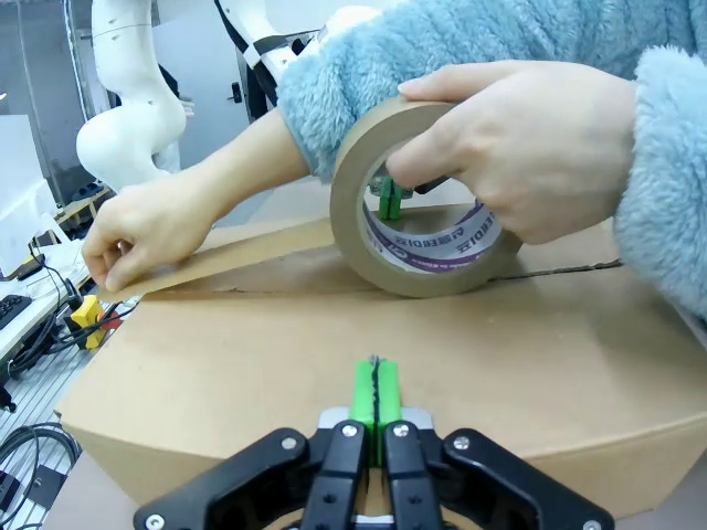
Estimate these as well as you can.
If I'm looking through this camera, how far away is point (99, 469) in cm?
I'd estimate 24.6 cm.
What's the camera depth reading for point (299, 330) in cm?
It's roughly 21.3 cm from the lens.
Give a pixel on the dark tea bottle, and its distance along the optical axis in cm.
I don't see a dark tea bottle.
Please tell me the depth of the roll at (365, 237) as seen from the camera. (Unit: cm)
Somewhere near 21.1 cm.
